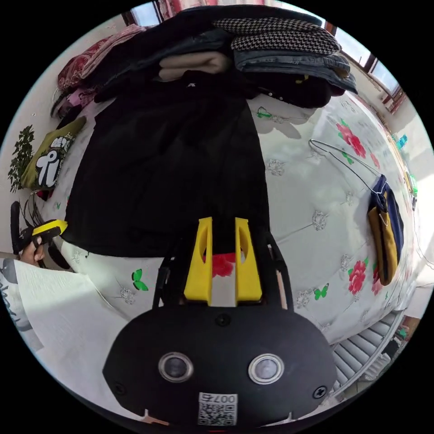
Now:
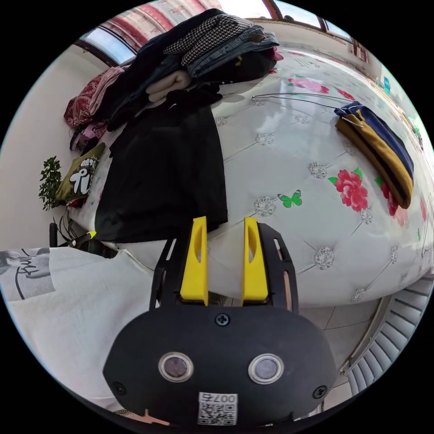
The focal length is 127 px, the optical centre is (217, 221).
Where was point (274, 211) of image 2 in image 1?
[306, 303]
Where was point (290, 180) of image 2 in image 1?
[325, 274]
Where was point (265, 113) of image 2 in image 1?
[322, 177]
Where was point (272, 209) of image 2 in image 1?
[306, 301]
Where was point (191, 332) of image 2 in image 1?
on the gripper
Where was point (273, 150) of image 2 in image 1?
[322, 239]
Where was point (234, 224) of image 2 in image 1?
hidden
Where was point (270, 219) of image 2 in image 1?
[302, 310]
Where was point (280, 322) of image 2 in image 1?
on the gripper
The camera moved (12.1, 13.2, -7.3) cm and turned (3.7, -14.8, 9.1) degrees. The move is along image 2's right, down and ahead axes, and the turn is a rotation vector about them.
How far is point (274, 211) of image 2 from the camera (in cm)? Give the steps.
Same point in image 1: (306, 303)
Lens distortion: too large to triangulate
Depth ~ 17.4 cm
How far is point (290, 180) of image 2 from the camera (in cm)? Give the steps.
Same point in image 1: (325, 274)
Lens distortion: too large to triangulate
Depth ~ 17.4 cm
